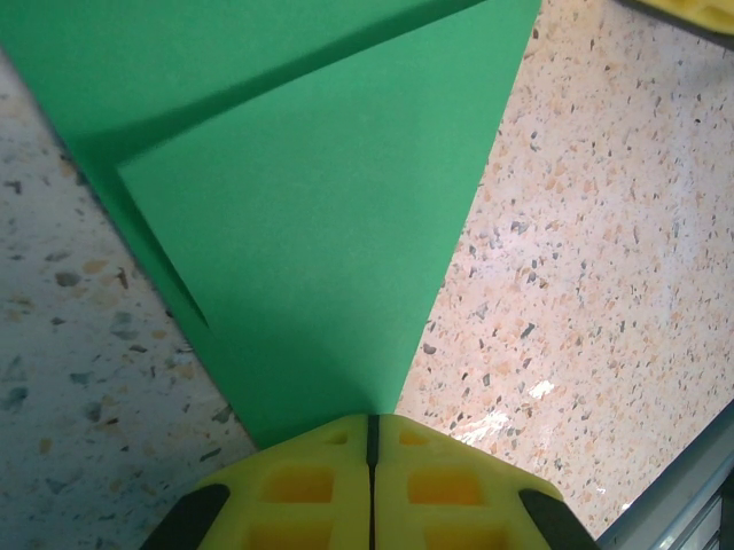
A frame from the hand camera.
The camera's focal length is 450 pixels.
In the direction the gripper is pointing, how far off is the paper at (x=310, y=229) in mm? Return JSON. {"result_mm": 6}
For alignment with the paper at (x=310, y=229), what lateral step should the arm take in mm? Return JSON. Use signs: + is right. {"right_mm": -11}
